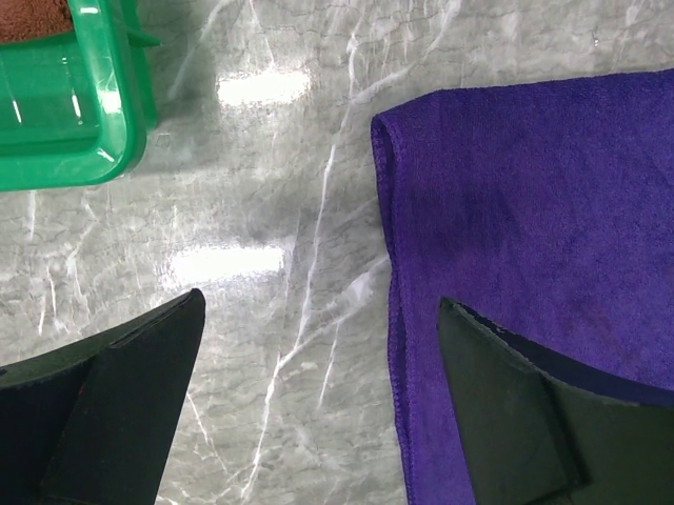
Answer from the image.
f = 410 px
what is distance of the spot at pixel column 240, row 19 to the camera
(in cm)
17.8 centimetres
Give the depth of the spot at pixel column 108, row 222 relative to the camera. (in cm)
20.6 centimetres
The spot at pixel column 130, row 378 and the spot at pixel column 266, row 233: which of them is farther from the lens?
the spot at pixel column 266, row 233
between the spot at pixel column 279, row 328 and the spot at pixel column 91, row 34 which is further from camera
the spot at pixel column 279, row 328
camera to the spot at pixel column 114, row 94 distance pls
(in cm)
13.0 centimetres
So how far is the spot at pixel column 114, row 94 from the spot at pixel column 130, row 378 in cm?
8.9 centimetres
